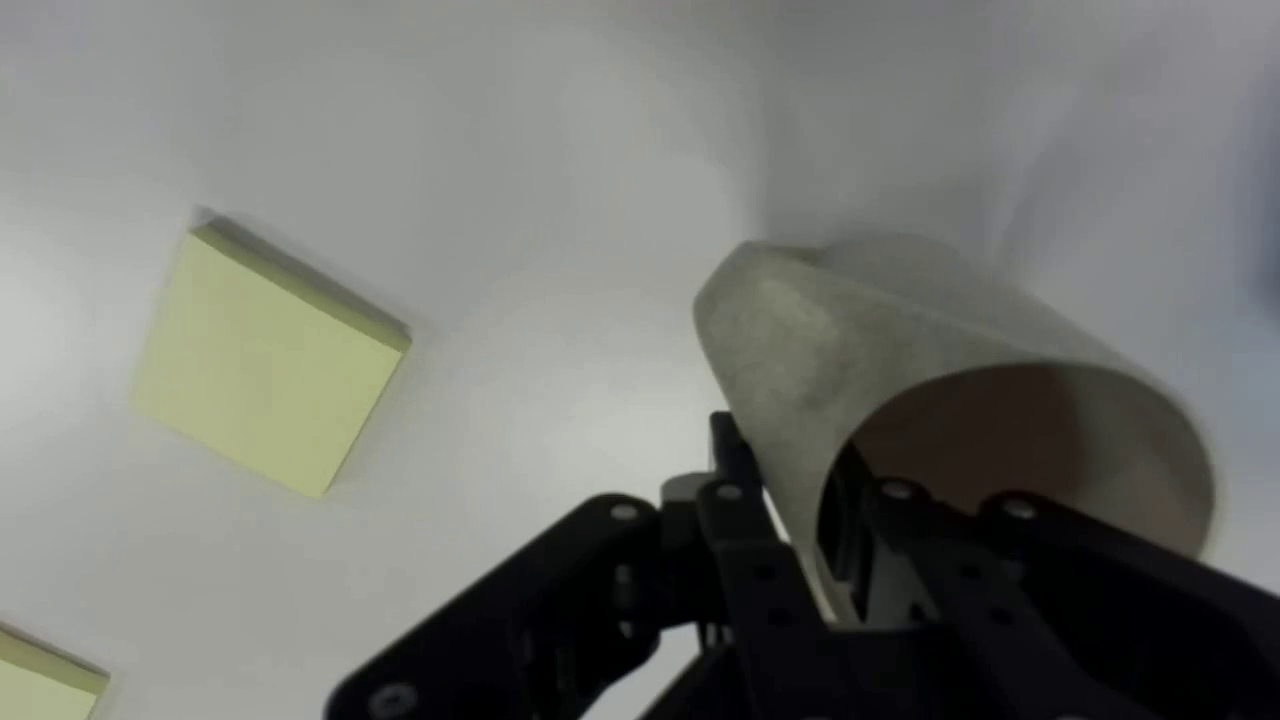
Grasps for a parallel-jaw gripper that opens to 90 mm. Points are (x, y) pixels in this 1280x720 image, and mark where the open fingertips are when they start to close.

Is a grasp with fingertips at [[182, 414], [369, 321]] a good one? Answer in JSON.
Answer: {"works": false, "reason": "too_narrow"}

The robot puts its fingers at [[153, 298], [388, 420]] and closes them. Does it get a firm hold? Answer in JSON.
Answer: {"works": true}

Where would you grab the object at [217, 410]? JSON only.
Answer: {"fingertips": [[151, 303], [384, 427]]}

